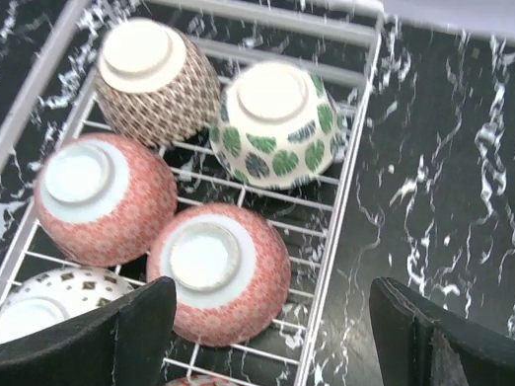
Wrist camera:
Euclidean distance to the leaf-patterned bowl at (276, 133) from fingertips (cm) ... 18.8
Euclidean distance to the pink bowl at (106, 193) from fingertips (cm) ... 19.7
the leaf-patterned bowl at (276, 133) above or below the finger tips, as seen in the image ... above
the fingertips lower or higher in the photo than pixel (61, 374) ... higher
